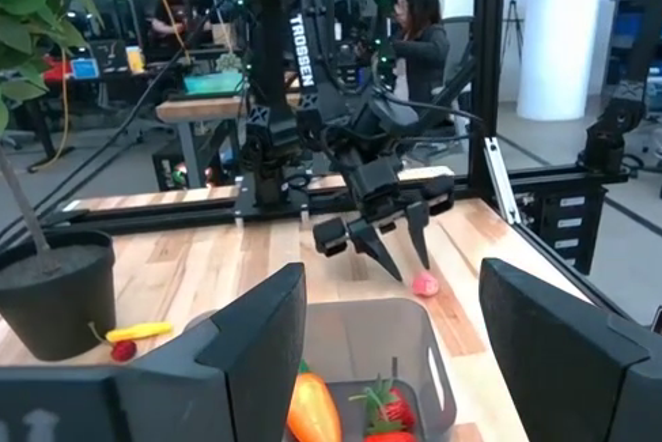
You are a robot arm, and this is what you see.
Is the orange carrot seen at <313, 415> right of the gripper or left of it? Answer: Left.
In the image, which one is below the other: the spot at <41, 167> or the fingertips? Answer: The fingertips.
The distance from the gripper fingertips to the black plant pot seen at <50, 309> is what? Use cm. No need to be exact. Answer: 44 cm.
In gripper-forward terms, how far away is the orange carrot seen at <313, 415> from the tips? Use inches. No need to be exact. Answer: 6 in.
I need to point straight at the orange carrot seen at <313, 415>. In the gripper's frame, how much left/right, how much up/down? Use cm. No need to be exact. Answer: 4 cm left, 21 cm down.
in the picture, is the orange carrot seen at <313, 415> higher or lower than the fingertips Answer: Lower.
